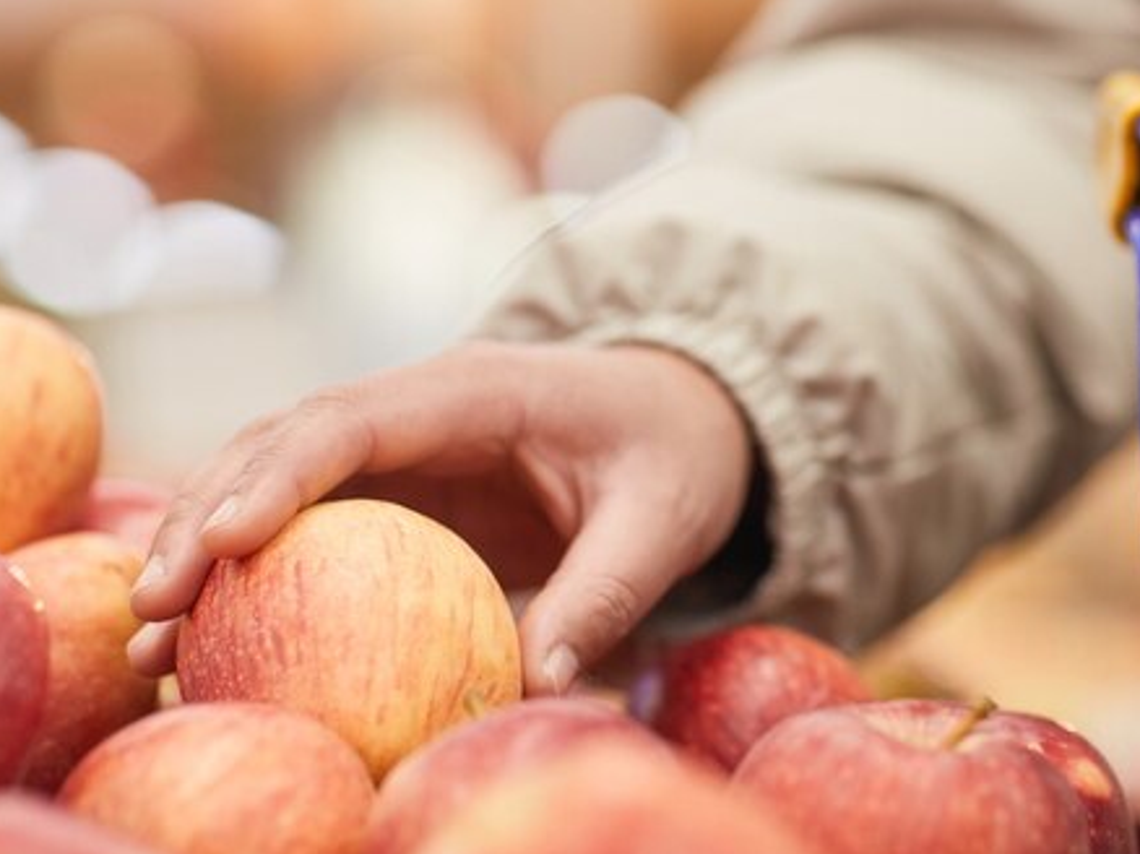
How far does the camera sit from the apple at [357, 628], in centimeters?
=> 61.4 cm
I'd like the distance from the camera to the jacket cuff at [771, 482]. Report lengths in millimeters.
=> 807 mm
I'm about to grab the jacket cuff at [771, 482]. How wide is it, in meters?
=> 0.082 m
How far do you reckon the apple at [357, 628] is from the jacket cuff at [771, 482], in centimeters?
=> 21.3 cm
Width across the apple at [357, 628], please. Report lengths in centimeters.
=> 7.0 cm
